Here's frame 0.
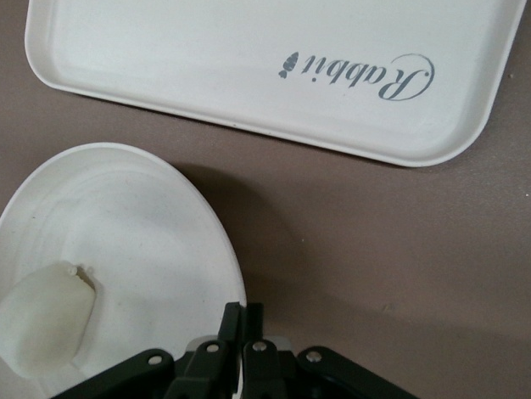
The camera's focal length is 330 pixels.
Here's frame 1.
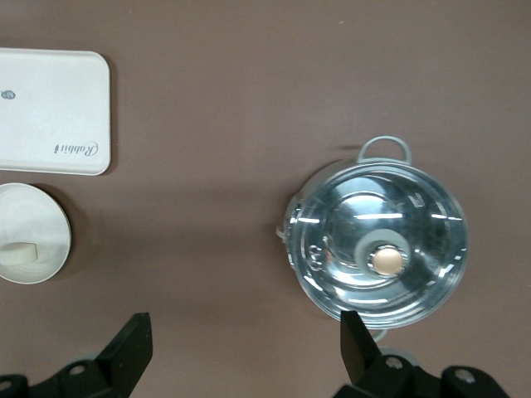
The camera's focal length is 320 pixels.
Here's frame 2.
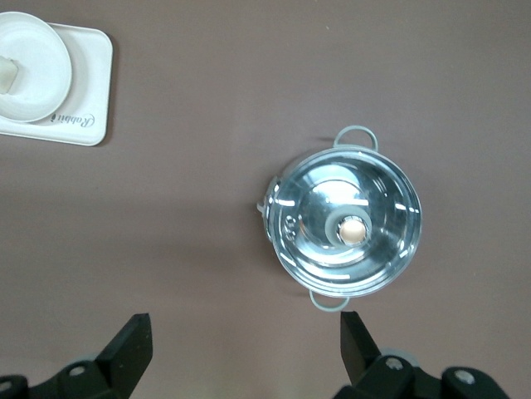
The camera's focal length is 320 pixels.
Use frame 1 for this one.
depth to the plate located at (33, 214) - 0.619 m.
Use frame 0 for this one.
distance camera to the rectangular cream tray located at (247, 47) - 0.205 m.
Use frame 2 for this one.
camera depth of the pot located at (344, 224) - 0.460 m.
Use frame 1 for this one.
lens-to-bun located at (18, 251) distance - 0.617 m.
